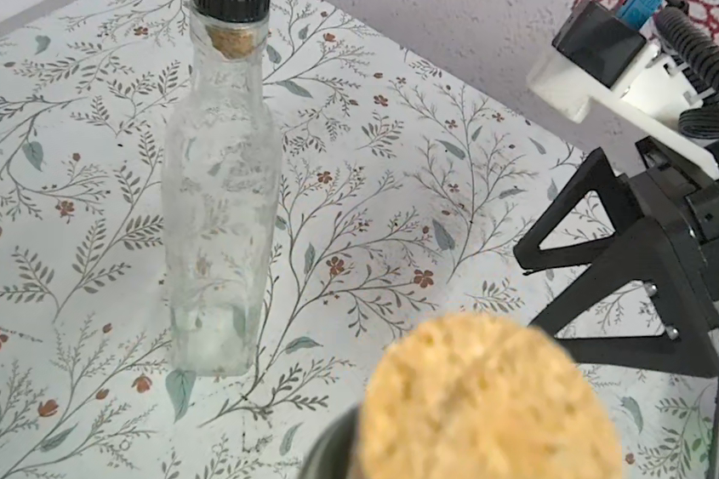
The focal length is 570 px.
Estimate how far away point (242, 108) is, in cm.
23.6
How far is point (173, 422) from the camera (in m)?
0.36
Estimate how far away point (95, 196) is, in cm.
45.1
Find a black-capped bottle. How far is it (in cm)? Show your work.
Position in the image: (219, 182)
Opposite edges: (164, 163), (280, 168)
Size in the image = √((280 - 164)² + (168 - 163)²) = 116 px
Actual size ≈ 5.0 cm
Distance = focal length × actual size / size in the image = 570 × 5.0 / 116 = 24.6 cm
